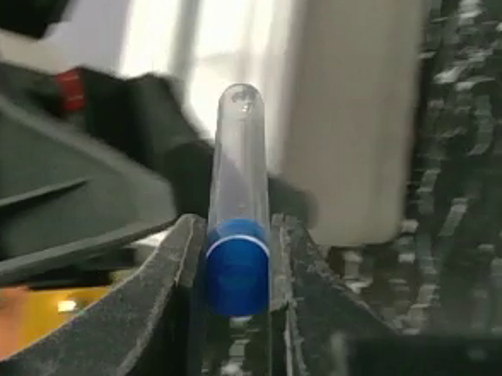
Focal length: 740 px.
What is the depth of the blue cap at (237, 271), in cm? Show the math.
True size ≈ 1.7 cm
Edge pixels: (237, 219), (237, 317)
Size in pixels = 317 − 219 = 98 px
Depth = focal length × true size ÷ size in pixels = 740 × 1.7 ÷ 98 = 12.8 cm
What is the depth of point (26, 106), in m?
0.253
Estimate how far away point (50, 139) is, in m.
0.245
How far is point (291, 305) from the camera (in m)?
0.095
